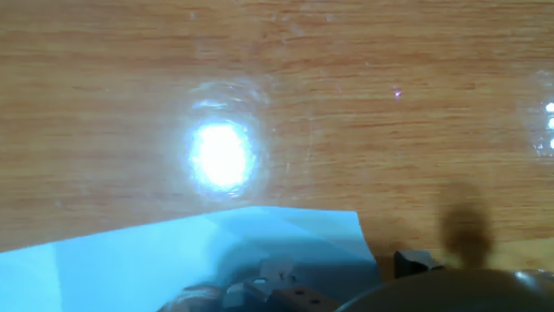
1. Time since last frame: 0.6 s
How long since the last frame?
It has been 0.6 s since the last frame.
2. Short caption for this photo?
Wooden surface seen from a gripper camera
3. The paper near (x=123, y=270) to point (x=527, y=226), how far?
The distance is about 207 millimeters.
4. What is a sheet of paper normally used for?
Writing, drawing or printing
5. Camera distance of point (x=342, y=266)?
I'd say 246 millimeters.
6. Camera distance of point (x=123, y=280)?
It's roughly 234 millimeters from the lens.
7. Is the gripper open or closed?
It's hard to tell, as the gripper is only partly visible at the bottom edge.
8. Compute the depth of the paper near (x=123, y=270) in camera coordinates.
Close to 235 millimeters.
